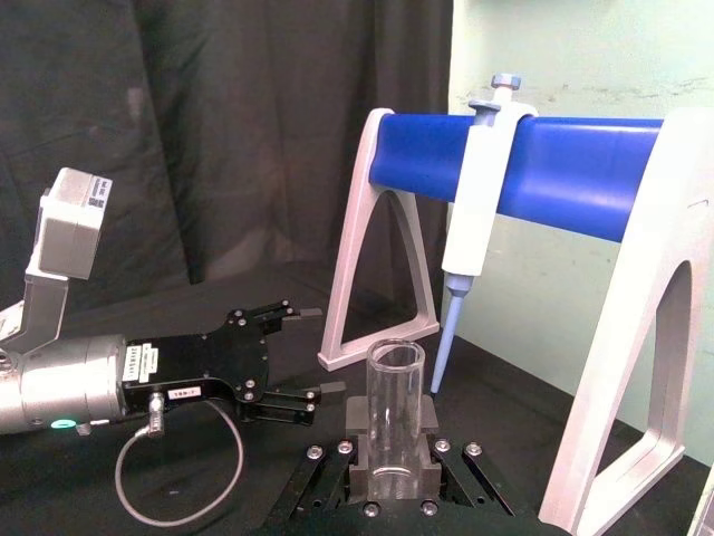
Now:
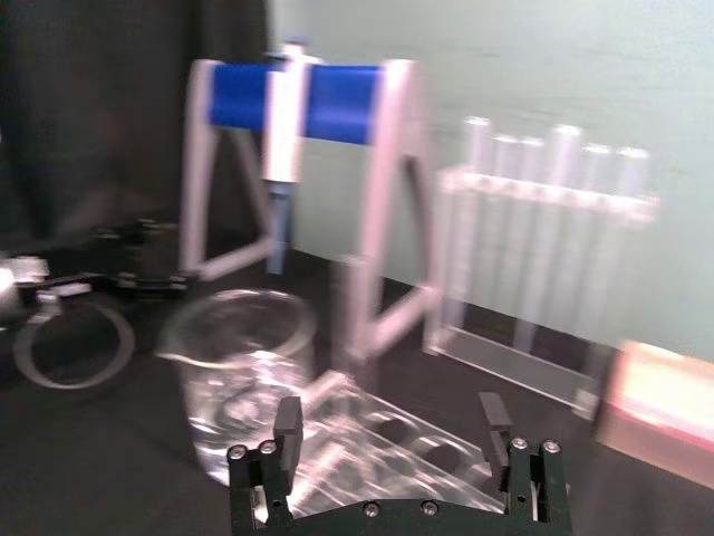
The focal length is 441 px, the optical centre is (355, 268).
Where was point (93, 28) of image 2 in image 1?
[269, 77]
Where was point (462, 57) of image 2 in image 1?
out of view
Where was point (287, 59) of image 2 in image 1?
[494, 109]
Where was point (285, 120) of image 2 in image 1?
[481, 192]
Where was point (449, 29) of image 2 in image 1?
[697, 65]
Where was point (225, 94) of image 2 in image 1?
[398, 150]
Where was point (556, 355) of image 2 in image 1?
out of view
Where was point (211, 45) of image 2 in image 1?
[382, 91]
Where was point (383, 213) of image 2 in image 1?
[631, 352]
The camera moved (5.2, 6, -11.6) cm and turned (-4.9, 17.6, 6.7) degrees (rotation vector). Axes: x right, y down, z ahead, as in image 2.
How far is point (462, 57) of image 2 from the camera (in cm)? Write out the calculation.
In image 1: out of view, so can't triangulate
Depth by eye ≈ 71.4 cm
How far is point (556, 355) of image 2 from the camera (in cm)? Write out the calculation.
In image 1: out of view, so can't triangulate
Depth by eye ≈ 46.1 cm
